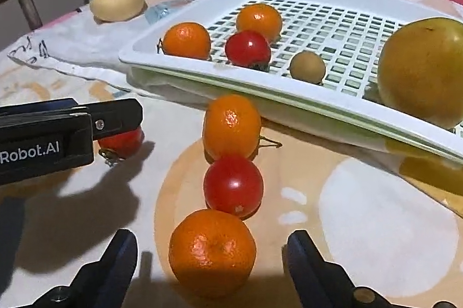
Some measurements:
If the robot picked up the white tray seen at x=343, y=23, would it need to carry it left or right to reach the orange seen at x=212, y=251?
left

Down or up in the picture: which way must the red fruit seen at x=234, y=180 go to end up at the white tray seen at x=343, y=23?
up

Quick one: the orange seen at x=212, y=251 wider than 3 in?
no

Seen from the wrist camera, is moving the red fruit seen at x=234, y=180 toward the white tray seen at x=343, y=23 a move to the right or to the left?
right

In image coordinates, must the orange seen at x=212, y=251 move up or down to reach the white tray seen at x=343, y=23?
up

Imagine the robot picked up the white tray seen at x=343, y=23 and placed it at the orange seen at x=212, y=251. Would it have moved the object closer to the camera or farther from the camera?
closer

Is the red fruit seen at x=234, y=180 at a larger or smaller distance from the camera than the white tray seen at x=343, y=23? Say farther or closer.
closer

